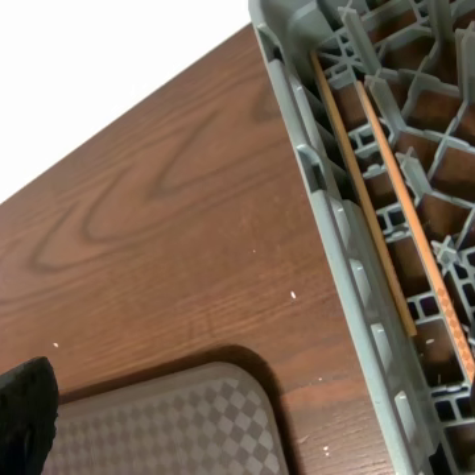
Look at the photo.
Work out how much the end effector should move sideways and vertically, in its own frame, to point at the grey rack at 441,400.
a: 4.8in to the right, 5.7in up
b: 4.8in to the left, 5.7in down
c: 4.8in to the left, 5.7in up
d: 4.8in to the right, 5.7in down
d
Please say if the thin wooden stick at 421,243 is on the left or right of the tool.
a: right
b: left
a
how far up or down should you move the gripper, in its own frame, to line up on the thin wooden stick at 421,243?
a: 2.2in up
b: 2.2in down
b
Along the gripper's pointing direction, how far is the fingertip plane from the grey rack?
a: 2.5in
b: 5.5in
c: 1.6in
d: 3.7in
b
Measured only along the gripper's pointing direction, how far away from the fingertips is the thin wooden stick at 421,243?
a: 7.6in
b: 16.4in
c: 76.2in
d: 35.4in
a
